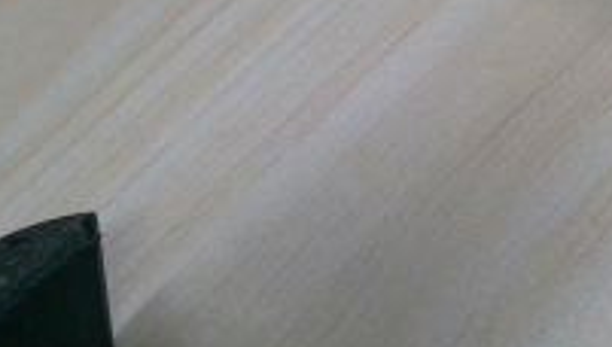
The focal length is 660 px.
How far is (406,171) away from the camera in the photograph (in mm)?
109

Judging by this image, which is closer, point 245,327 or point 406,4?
point 245,327

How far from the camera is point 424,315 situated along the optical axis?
0.098 meters

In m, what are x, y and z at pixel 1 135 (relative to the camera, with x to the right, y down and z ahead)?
(-0.052, -0.006, 0.120)

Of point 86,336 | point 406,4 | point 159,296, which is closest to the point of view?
point 86,336

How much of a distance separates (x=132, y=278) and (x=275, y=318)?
0.023 metres

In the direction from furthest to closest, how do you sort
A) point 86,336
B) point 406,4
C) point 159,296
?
point 406,4, point 159,296, point 86,336

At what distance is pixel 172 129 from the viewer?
118 mm

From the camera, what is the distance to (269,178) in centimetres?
11.1

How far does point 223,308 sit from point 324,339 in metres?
0.016

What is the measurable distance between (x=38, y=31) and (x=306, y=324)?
0.253 ft

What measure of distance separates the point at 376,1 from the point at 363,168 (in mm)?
37

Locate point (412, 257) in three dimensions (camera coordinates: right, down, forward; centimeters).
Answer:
(1.7, 1.3, 10.2)

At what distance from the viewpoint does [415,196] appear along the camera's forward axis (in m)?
0.107

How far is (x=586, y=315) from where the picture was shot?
0.095 meters

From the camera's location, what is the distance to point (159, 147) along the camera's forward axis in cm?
11.6

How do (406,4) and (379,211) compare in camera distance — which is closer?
(379,211)

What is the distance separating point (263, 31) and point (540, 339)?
0.074m

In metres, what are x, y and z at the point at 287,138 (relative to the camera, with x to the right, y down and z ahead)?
(-0.003, -0.006, 0.115)

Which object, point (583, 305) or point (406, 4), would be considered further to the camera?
point (406, 4)

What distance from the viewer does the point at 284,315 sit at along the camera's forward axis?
10.0 centimetres

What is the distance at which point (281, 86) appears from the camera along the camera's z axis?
120 mm
